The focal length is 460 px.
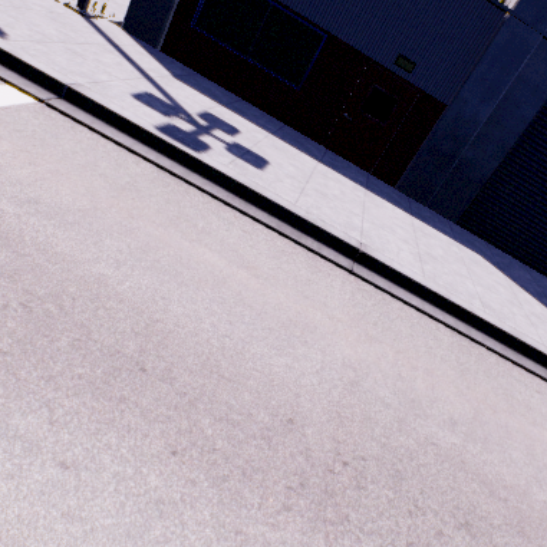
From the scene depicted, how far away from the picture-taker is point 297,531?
3.29 meters

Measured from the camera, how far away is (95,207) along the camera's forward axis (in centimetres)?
534

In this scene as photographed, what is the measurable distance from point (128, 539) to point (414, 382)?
11.6 ft

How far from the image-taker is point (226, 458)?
3.51m

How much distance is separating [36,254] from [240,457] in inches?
98.2

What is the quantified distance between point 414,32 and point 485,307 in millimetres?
6917

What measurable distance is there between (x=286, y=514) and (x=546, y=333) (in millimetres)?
6967

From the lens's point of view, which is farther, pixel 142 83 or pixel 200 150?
pixel 142 83

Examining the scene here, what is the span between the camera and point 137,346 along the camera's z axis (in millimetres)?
3999

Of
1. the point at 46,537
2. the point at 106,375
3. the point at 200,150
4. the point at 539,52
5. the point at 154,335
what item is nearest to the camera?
the point at 46,537

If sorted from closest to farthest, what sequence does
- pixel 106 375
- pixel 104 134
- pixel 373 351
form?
pixel 106 375
pixel 373 351
pixel 104 134

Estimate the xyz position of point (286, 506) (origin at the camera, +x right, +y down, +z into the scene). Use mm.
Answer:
(121, 1632, 3408)

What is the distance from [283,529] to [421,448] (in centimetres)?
185

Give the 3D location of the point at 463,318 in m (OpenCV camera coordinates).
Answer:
(3.16, 0.73, 7.31)

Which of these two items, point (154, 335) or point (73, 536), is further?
point (154, 335)

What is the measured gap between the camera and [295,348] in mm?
4895

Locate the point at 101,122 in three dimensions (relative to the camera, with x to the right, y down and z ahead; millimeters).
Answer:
(-2476, -2249, 7036)

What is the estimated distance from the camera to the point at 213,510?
3.17 meters

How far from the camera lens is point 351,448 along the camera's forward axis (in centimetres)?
410

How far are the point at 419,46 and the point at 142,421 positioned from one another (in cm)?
1051

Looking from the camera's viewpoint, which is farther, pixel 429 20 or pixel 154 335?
pixel 429 20

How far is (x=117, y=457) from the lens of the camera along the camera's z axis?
320cm

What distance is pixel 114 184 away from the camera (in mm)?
5920
